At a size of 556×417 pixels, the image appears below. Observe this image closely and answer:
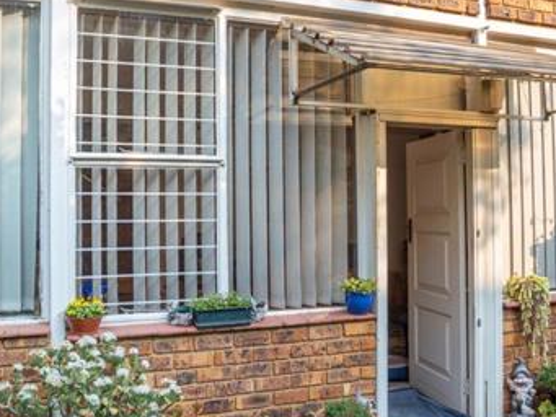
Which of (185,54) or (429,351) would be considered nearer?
(185,54)

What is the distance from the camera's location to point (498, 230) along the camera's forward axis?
16.6ft

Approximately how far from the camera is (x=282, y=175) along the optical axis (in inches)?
170

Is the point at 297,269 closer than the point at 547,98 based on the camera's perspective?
Yes

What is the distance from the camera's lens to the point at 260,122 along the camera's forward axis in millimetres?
4280

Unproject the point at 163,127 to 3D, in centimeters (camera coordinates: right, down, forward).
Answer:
(-77, -54, 399)

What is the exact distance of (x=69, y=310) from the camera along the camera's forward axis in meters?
3.57

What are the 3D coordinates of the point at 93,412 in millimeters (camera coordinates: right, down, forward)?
(-947, 1047, 3082)

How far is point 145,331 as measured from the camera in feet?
12.3

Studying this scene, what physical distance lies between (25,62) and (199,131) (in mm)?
1197

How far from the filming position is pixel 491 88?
4948mm

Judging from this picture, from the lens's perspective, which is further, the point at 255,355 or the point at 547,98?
the point at 547,98

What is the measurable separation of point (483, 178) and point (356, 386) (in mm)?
1978

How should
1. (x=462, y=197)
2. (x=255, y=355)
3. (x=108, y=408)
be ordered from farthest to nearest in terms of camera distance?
(x=462, y=197) → (x=255, y=355) → (x=108, y=408)

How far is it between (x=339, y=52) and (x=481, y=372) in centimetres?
288

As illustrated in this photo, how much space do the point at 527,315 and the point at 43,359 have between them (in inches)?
147

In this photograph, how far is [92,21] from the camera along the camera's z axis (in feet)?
12.5

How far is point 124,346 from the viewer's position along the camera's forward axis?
372 cm

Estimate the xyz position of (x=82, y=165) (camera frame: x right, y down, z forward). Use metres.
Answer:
(-1.24, -0.27, 3.73)

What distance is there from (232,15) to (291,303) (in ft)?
6.82

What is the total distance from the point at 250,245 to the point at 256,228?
123 millimetres

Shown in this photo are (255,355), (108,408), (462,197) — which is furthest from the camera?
(462,197)

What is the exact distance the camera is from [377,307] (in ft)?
14.5
